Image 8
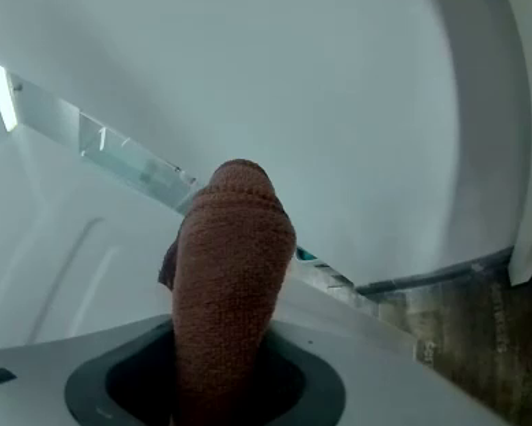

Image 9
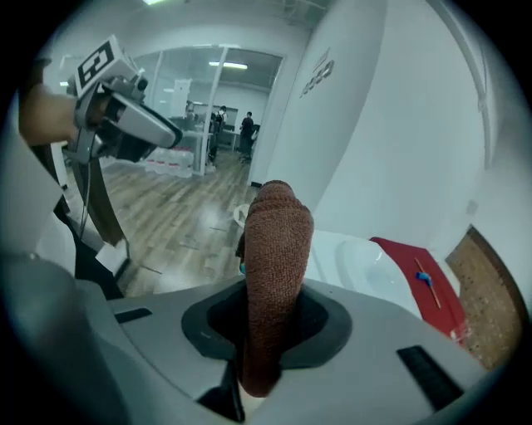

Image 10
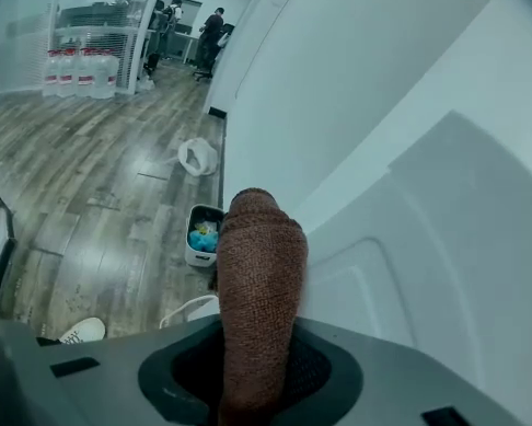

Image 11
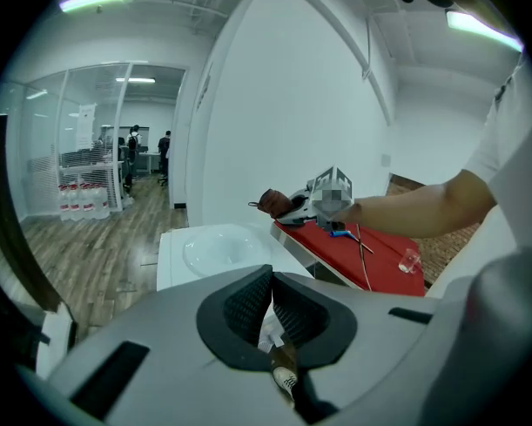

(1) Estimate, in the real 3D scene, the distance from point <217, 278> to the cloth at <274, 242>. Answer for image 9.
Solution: About 1010 mm, straight-line.
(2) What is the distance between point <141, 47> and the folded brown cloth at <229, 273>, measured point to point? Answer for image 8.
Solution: approx 246 mm
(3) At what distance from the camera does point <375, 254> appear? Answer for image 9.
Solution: Estimated at 192 mm.
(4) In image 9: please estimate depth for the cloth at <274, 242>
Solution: 75 mm.
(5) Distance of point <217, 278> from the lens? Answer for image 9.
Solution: It's about 867 mm away.
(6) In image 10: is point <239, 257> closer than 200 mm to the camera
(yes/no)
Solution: Yes
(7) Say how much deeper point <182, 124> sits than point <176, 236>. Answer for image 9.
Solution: Depth difference is 638 mm.
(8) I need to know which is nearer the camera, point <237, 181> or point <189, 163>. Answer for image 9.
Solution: It looks like point <189, 163> is nearer.
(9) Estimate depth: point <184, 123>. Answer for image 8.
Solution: Around 242 mm.
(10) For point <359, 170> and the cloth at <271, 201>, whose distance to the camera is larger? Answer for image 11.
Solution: Farther: point <359, 170>
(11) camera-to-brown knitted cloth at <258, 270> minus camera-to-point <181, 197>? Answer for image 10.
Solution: Something like -867 mm.
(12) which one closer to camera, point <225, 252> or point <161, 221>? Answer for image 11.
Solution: Point <225, 252> is closest.
